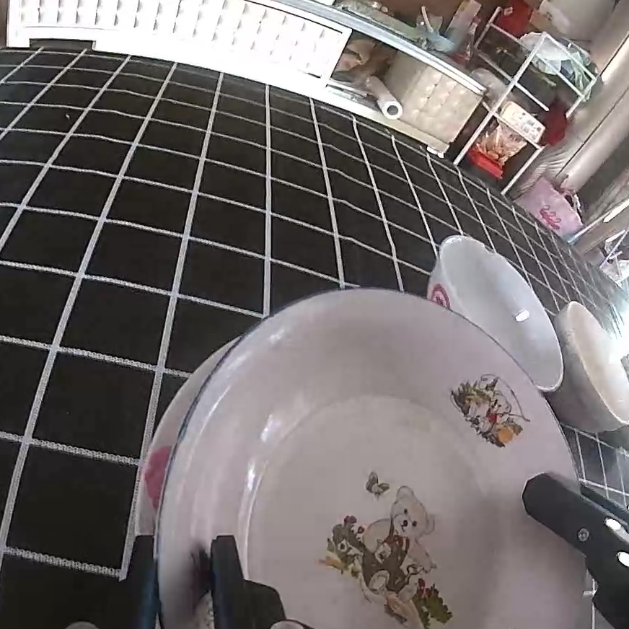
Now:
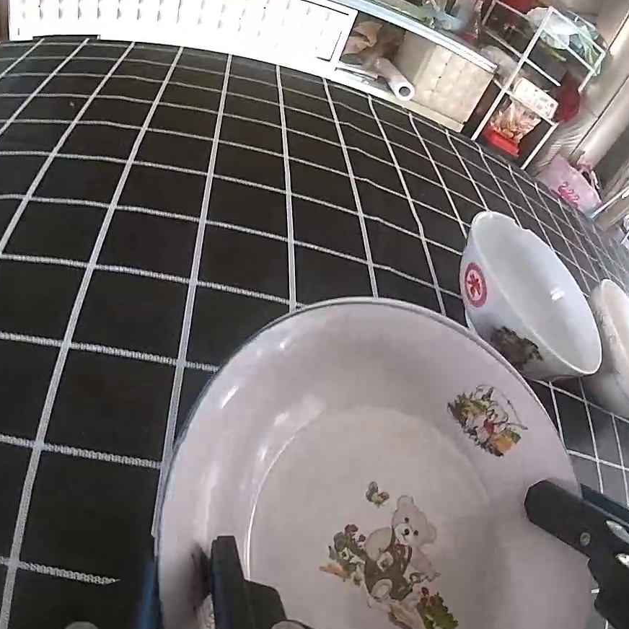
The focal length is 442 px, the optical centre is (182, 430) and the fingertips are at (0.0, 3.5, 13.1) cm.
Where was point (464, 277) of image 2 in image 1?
[430, 297]
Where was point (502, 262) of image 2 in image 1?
[468, 284]
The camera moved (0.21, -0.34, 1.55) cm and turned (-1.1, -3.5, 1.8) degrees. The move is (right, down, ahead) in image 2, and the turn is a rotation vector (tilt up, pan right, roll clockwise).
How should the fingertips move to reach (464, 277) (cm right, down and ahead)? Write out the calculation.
Match in image 1: (430, 297)
Lens distortion: too large to triangulate
Depth ≈ 19.9 cm
Right of the camera ≈ 15.7 cm
Down from the camera ≈ -8.5 cm
From the fingertips = (right, down, depth) - fingertips = (15.7, -8.5, 19.9) - (0.0, 3.5, 13.1) = (15.7, -12.0, 6.8) cm
Between the fingers? no
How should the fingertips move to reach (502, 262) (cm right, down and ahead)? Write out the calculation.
Match in image 1: (468, 284)
Lens distortion: too large to triangulate
Depth ≈ 21.5 cm
Right of the camera ≈ 20.7 cm
Down from the camera ≈ -10.9 cm
From the fingertips = (right, down, depth) - fingertips = (20.7, -10.9, 21.5) - (0.0, 3.5, 13.1) = (20.7, -14.4, 8.4) cm
Between the fingers? no
